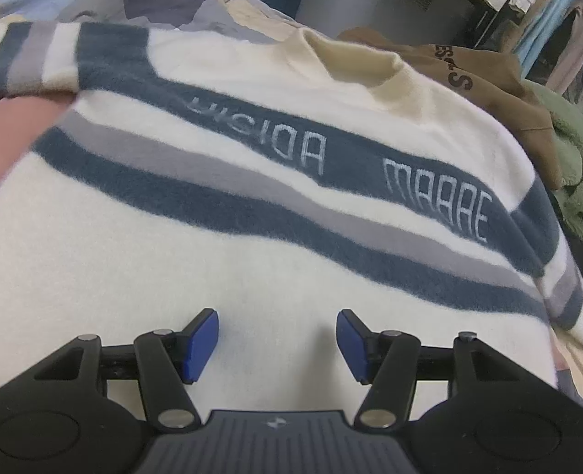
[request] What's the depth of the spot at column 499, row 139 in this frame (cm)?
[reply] 40.3 cm.
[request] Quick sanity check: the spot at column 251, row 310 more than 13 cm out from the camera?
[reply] Yes.
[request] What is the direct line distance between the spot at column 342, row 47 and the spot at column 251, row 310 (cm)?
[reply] 40.0 cm.
